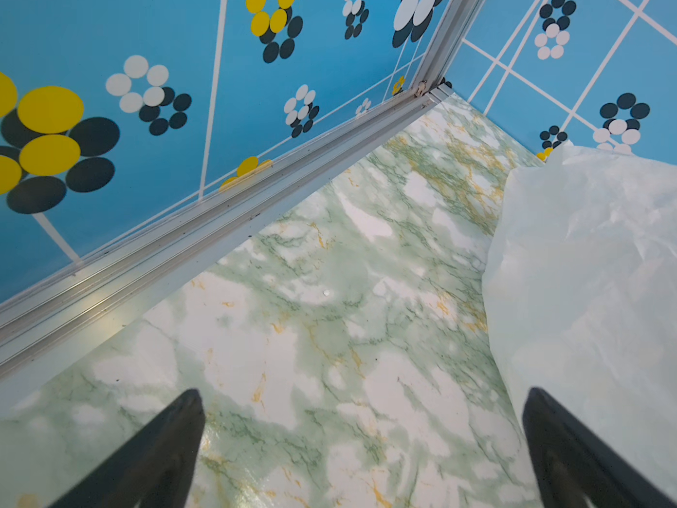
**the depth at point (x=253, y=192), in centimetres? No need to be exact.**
33 centimetres

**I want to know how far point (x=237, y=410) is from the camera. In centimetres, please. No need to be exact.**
22 centimetres

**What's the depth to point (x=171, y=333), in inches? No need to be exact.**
9 inches

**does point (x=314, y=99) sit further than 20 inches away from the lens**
No

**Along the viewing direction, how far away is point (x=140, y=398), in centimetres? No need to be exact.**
21 centimetres

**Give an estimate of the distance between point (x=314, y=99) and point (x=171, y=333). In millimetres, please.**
262 millimetres

